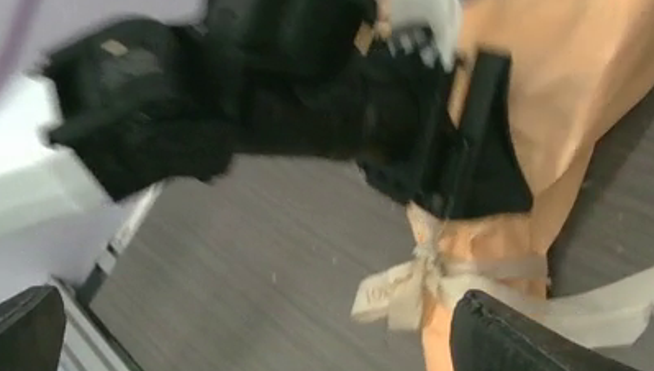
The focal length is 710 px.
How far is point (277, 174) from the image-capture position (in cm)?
74.5

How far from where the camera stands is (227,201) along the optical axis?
77.2 cm

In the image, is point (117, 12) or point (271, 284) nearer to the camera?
point (271, 284)

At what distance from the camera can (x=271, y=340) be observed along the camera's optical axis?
67.2cm

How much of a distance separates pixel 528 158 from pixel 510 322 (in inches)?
15.48

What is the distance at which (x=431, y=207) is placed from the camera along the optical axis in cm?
42.1

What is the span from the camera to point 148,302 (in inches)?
30.76

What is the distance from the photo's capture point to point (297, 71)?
0.346 meters

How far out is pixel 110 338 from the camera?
793 mm

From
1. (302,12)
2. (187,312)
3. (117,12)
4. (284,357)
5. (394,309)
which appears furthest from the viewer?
(117,12)

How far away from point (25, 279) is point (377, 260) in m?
0.490

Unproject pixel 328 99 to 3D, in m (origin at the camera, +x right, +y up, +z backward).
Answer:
(0.000, 0.044, -0.368)

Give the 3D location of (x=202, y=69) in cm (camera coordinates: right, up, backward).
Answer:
(-6.1, 5.6, -34.4)

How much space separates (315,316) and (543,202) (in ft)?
0.789

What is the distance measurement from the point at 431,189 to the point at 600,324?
0.639 feet

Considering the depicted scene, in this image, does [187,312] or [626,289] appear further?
[187,312]

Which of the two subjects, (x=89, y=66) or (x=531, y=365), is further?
(x=89, y=66)

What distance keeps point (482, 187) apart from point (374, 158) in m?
0.071

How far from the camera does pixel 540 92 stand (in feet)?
1.630

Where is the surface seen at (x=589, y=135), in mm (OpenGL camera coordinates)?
(175, 33, -496)

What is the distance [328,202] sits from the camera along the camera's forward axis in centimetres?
69.5

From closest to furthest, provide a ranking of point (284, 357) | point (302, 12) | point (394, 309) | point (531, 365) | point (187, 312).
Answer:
point (531, 365)
point (302, 12)
point (394, 309)
point (284, 357)
point (187, 312)

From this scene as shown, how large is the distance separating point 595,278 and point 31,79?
1.353 feet
